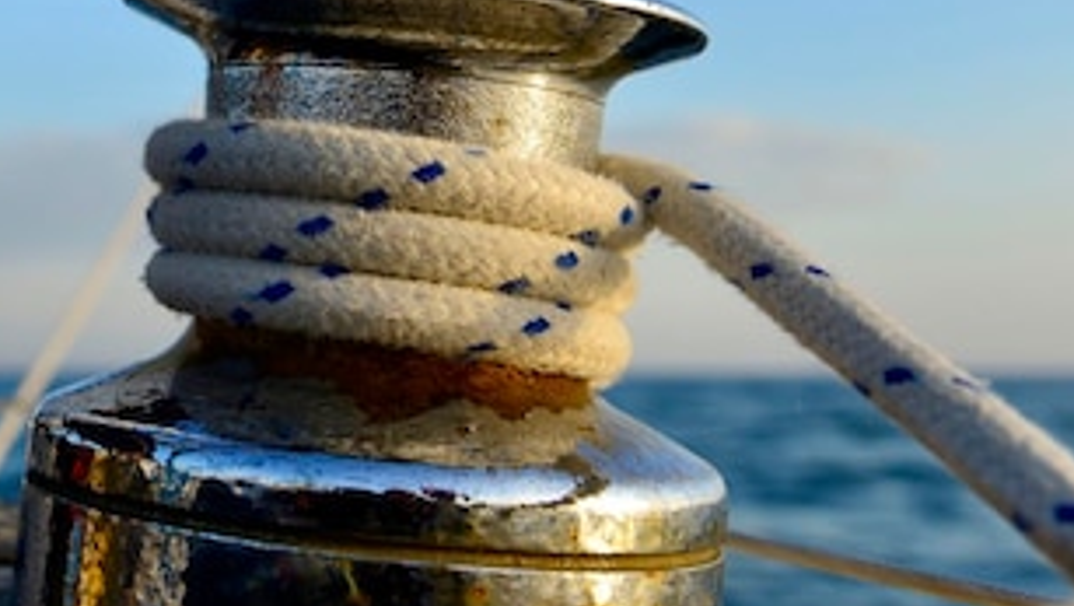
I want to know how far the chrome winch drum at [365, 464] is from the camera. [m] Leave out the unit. 0.51
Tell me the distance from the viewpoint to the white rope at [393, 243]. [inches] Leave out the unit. 21
